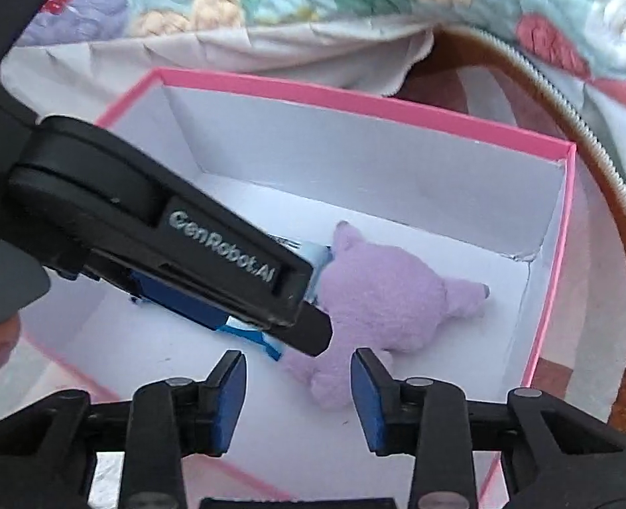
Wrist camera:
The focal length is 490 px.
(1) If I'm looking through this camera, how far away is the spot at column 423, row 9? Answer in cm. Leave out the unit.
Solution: 26.0
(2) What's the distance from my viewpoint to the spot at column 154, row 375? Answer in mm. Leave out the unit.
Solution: 302
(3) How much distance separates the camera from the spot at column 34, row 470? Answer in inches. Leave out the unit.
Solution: 2.3
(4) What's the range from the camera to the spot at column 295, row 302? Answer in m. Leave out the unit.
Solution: 0.130
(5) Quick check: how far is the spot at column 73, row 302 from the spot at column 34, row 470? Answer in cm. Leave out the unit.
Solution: 28.9
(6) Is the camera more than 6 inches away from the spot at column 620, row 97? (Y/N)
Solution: Y.
